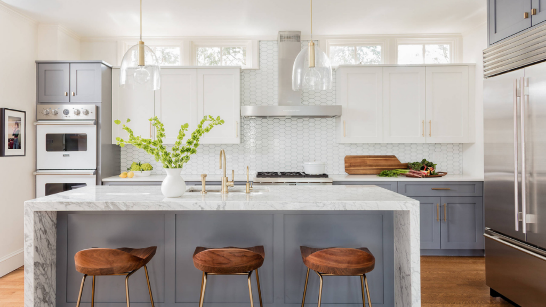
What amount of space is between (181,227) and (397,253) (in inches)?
56.5

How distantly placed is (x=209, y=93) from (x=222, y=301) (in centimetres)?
255

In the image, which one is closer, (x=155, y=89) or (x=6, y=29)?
(x=155, y=89)

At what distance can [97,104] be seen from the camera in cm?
366

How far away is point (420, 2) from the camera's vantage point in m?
3.29

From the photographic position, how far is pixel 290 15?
3609 millimetres

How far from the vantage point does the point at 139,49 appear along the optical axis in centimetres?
179

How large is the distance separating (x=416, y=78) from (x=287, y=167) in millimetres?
1977

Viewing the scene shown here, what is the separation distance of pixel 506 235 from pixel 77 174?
13.6 feet

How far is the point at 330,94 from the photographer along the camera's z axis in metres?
4.26

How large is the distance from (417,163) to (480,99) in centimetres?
104

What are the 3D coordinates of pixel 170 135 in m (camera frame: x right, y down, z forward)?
(-1.27, -0.22, 3.94)

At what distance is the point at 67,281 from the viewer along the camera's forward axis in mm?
2125

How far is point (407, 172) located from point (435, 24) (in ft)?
6.10

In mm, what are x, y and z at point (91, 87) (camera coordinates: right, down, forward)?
(-2088, -760, 3648)

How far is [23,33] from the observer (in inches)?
136

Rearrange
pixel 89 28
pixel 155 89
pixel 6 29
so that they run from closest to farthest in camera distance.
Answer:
pixel 155 89
pixel 6 29
pixel 89 28

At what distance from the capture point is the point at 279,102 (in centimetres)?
403

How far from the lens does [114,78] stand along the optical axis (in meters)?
3.92

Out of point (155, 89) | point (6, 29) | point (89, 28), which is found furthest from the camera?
point (89, 28)

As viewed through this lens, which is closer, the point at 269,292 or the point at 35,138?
the point at 269,292

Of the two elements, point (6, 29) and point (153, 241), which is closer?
point (153, 241)

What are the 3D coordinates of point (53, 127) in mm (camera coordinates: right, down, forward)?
(-2482, -298, 3568)
